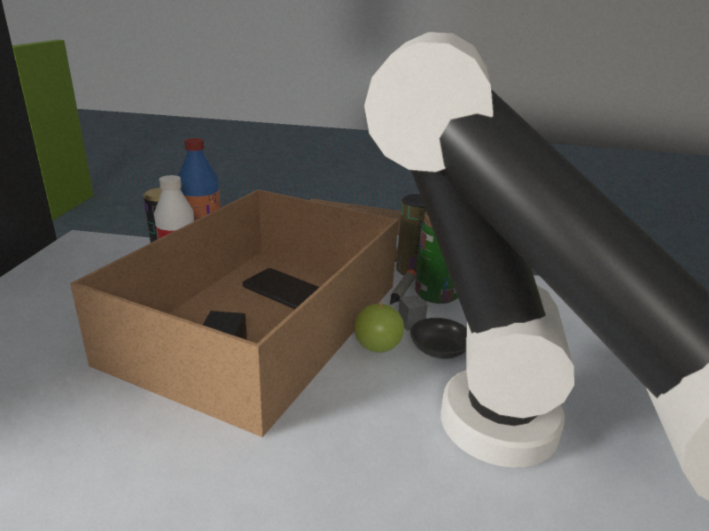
Question: Along the viewing direction, how far away is the phone near (280, 287)? Report lengths in centimetres.
Answer: 86.1

Question: What is the distance between the camera and the can near (409, 233)? Report lengths in centimetres.
Answer: 89.3

Question: Can you tell if the block near (412, 310) is more than 40 cm away from the camera?
Answer: yes

